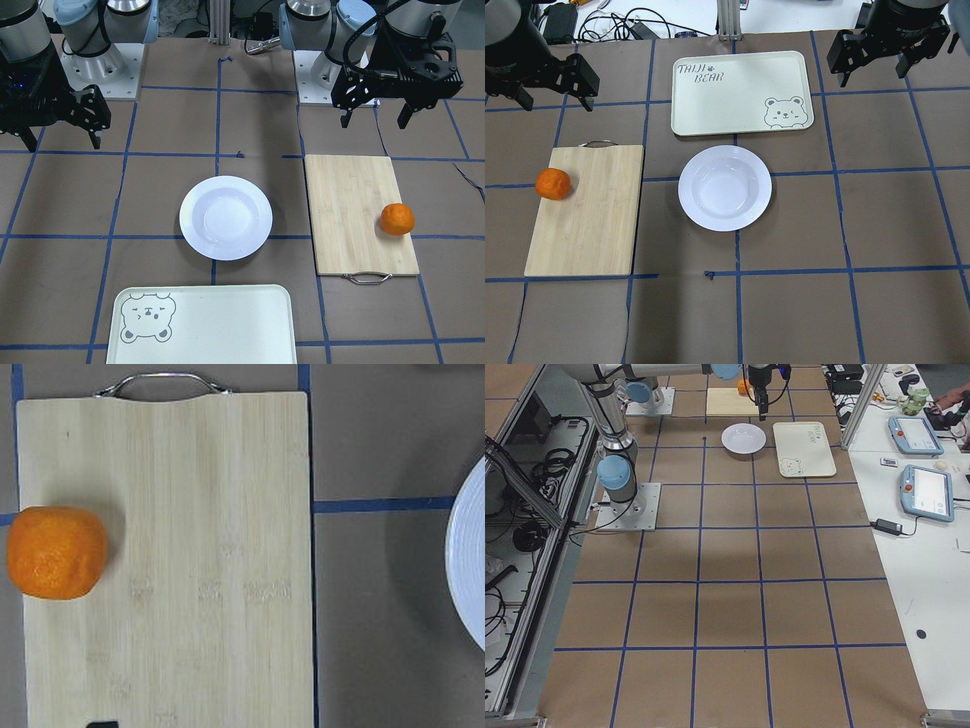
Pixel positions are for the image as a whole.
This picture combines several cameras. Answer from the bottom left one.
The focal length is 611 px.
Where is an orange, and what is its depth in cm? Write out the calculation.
Position in the image: (56, 551)
Edges: (7, 552), (108, 552)
Span in pixels = 108 − 7 = 101 px
Actual span ≈ 7.4 cm
Depth = focal length × actual span ÷ span in pixels = 611 × 7.4 ÷ 101 = 44.8 cm
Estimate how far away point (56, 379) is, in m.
0.520
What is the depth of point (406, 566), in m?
0.511
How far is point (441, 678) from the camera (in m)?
0.514
